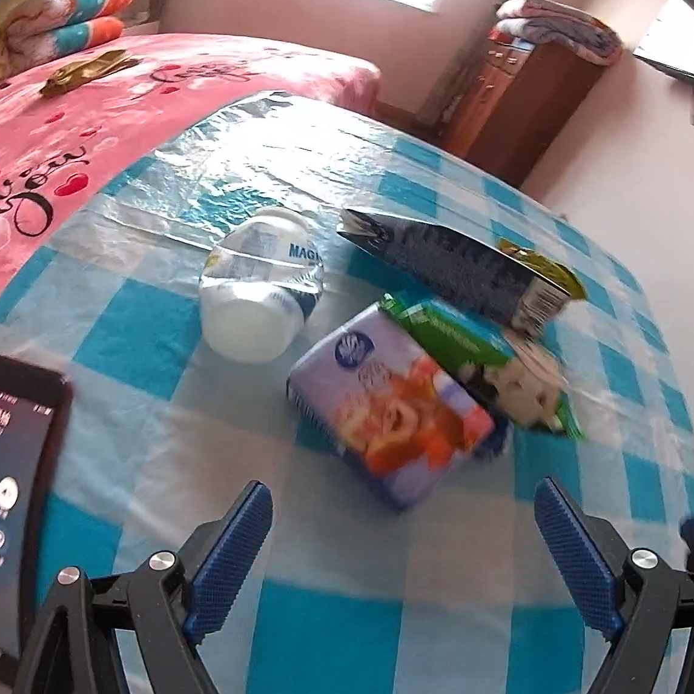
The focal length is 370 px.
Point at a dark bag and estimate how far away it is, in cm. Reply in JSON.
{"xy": [456, 261], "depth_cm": 18.3}
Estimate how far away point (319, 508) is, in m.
0.14
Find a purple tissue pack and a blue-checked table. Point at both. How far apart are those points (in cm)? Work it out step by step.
Purple tissue pack: at (393, 412), depth ≈ 14.2 cm
Blue-checked table: at (347, 642), depth ≈ 11.5 cm
Gap across the image ≈ 8.9 cm
Depth gap = 14.2 − 11.5 = 2.7 cm
Distance = √(gap across the image² + depth gap²) = √(8.9² + 2.7²) = 9.3 cm
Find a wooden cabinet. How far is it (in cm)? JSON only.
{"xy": [523, 103], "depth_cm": 115.2}
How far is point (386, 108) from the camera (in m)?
2.03
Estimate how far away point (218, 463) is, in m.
0.13
